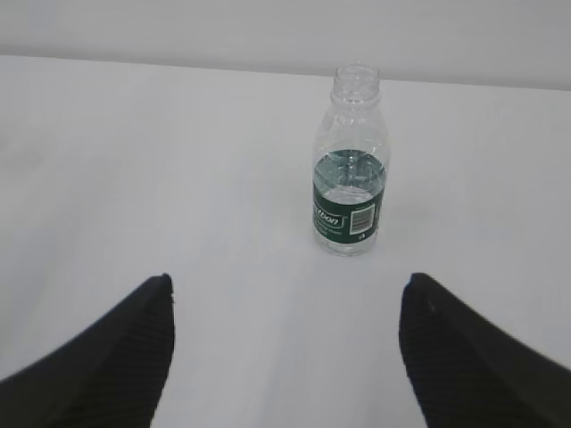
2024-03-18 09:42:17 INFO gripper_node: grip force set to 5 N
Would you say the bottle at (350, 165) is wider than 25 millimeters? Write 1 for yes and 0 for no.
1
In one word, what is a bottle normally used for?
Drinking
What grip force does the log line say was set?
The grip force was set to 5 N.
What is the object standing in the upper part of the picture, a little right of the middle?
A clear plastic bottle
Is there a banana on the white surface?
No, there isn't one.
